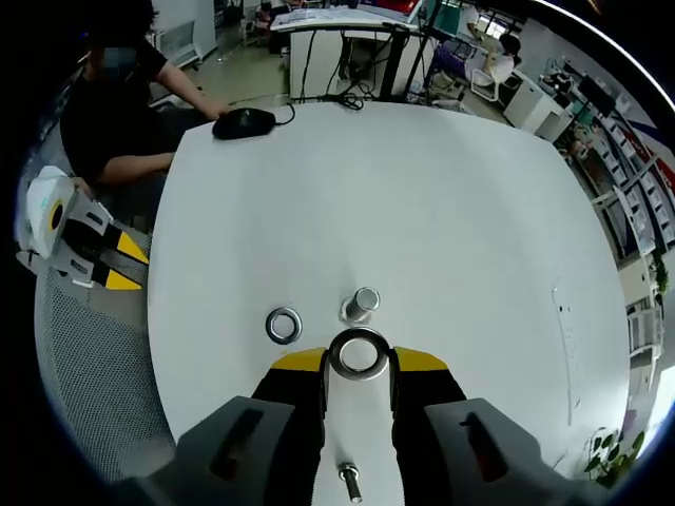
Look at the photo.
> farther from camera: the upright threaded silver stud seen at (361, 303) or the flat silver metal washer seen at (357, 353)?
The flat silver metal washer is further away.
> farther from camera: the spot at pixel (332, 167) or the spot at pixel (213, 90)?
The spot at pixel (213, 90) is further away.
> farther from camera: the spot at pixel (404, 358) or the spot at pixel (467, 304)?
The spot at pixel (467, 304) is further away.
